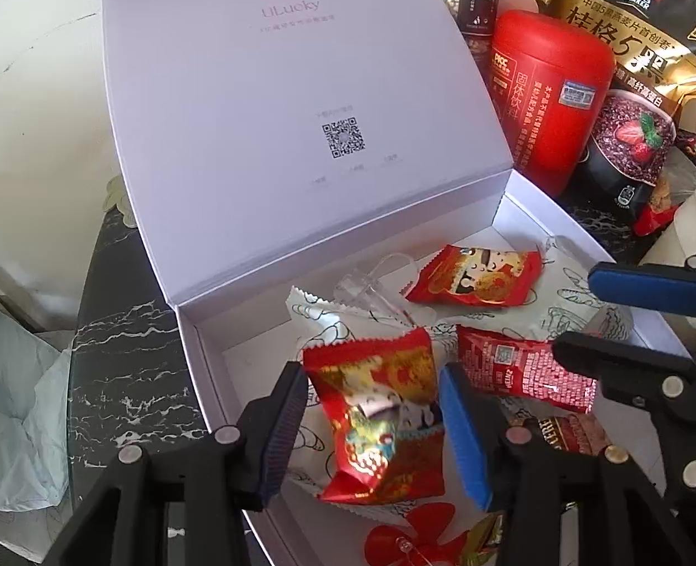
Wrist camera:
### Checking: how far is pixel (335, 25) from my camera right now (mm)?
Maybe 157mm.

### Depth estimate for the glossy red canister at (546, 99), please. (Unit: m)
Looks like 0.185m.

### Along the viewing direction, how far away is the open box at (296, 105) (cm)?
The depth is 15.7cm.

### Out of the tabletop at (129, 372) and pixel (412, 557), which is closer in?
Going with pixel (412, 557).

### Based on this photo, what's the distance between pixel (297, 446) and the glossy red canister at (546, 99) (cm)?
It's about 26.0cm.

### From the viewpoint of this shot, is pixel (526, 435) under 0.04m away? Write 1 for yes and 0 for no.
0

